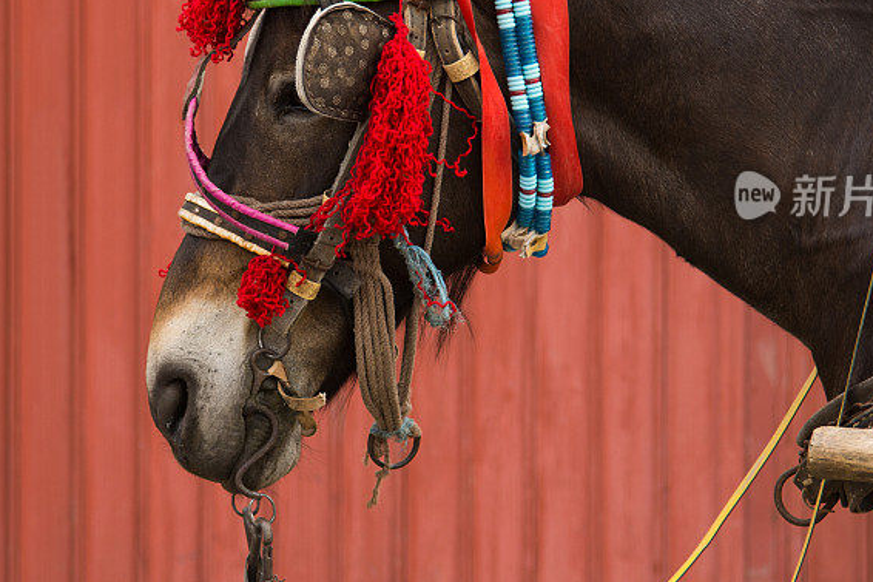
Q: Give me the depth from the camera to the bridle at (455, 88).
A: 1.24 m
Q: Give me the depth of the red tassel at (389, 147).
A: 1.18 m
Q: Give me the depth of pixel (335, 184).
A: 1.21 m
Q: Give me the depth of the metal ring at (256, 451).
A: 1.26 m
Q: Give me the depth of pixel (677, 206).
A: 1.32 m
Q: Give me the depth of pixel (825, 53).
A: 1.27 m
